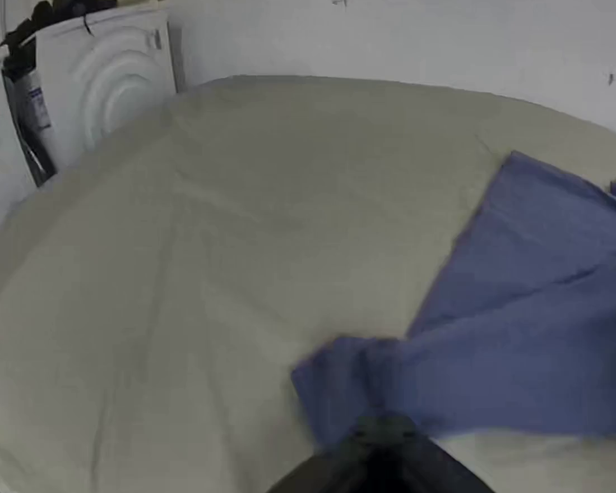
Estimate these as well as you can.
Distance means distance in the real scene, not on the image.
Could you work out the distance between the spot at [153, 141] and the spot at [532, 167]?

62.5 cm.

Could you work out the distance between the spot at [416, 121] and the spot at [519, 392]?

49.9 cm.

Could you work out the distance between the spot at [301, 183] and the spot at [324, 253]?

12.4 cm.

